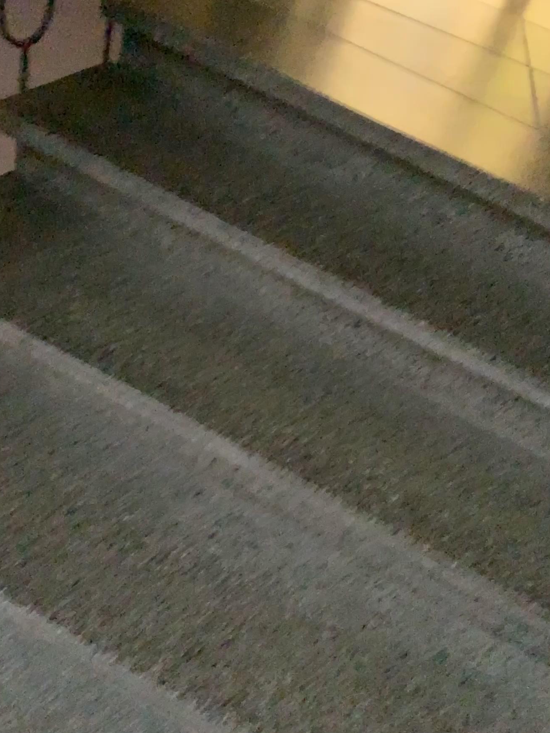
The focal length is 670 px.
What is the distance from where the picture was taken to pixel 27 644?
106 centimetres

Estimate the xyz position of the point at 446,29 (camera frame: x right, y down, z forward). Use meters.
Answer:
(0.53, -1.05, 2.08)

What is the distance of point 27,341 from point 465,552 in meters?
0.78

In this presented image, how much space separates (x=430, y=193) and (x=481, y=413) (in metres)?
0.45

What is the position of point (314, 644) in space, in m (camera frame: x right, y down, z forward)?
(0.06, 0.42, 1.01)

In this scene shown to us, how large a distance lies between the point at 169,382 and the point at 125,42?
797 mm

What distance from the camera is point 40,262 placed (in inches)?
48.5

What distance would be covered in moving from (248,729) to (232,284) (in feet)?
2.47

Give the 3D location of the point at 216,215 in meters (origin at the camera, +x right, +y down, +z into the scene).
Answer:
(-0.10, -0.27, 1.20)

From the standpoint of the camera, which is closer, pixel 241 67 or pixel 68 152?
pixel 68 152

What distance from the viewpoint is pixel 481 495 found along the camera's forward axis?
111 centimetres

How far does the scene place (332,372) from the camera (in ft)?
4.02

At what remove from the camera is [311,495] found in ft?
3.41

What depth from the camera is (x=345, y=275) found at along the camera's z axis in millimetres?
1178

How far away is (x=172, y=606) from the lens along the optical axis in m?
1.00

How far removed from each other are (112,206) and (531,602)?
99 centimetres

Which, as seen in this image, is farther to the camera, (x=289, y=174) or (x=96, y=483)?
(x=289, y=174)

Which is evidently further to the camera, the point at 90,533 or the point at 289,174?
the point at 289,174

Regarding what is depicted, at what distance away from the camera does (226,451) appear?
3.45 feet

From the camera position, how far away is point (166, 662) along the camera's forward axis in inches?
36.9

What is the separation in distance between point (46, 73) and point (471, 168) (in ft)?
5.30

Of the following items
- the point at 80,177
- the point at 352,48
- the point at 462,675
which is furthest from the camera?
the point at 352,48

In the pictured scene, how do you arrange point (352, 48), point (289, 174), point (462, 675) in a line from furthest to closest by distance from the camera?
point (352, 48)
point (289, 174)
point (462, 675)
